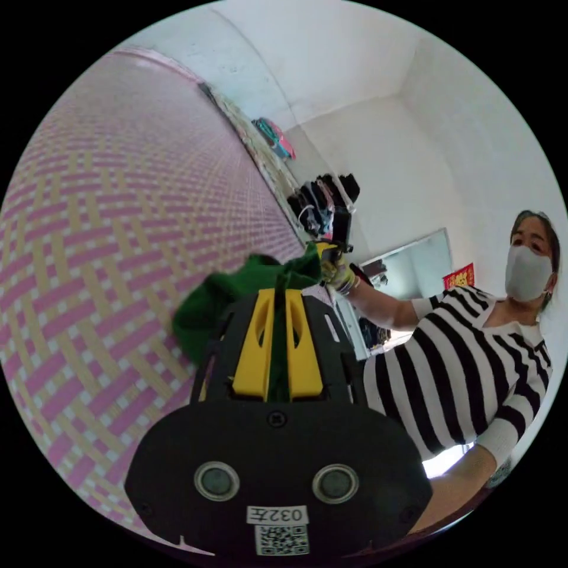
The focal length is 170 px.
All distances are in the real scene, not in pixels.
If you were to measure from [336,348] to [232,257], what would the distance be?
0.24 meters

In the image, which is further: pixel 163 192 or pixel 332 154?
pixel 332 154

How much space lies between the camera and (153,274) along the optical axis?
0.13 meters

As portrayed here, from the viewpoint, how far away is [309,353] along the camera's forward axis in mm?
76

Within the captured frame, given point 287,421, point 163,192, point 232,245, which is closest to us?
point 287,421

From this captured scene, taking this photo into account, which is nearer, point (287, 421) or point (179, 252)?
point (287, 421)

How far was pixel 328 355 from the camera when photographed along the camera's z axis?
7.4 centimetres

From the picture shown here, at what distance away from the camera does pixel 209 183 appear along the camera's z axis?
28.1cm

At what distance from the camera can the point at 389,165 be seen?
1.33 meters

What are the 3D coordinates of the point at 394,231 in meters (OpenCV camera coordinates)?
(1.285, -0.694, 1.629)

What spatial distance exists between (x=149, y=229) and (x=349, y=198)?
2.726 feet

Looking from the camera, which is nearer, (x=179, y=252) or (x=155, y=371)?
(x=155, y=371)

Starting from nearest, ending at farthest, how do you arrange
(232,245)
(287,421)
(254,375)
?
(287,421)
(254,375)
(232,245)

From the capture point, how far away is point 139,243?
4.99 inches

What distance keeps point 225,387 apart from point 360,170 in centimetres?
212.4

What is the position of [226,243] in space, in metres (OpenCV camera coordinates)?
(-0.101, -0.081, 0.270)

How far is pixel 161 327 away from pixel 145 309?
0.86 inches

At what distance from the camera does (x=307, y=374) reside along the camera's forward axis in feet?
0.22

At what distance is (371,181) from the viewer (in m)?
1.47

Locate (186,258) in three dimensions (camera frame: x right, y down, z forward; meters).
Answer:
(-0.120, -0.039, 0.179)

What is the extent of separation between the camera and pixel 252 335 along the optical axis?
8.5 centimetres

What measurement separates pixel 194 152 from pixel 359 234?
1882 mm

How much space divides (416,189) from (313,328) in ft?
7.55
